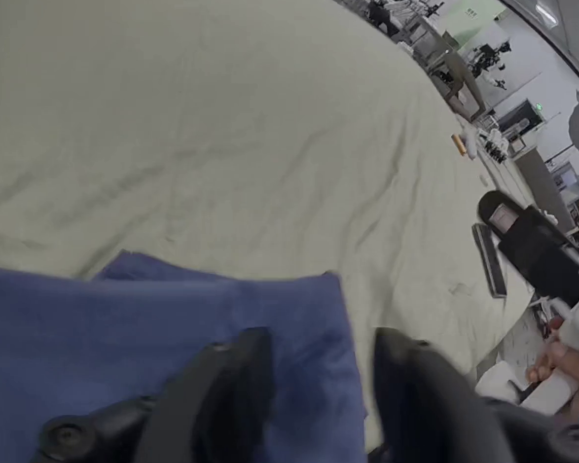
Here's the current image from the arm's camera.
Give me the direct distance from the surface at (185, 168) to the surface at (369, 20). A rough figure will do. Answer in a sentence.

The segment joining the surface at (185, 168) and the surface at (369, 20) has a length of 534 centimetres.

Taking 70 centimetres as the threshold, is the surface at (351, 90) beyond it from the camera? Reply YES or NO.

NO.

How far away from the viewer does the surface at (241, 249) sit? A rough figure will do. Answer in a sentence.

The surface at (241, 249) appears at a camera distance of 22 centimetres.

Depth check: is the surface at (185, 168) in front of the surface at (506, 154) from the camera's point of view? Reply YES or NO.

YES.

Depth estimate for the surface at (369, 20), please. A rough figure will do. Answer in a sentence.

By my estimate, the surface at (369, 20) is 385 centimetres from the camera.

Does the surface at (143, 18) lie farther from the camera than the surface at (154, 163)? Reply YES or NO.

YES.

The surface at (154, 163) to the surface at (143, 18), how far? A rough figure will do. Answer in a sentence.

The segment joining the surface at (154, 163) and the surface at (143, 18) has a length of 24 centimetres.

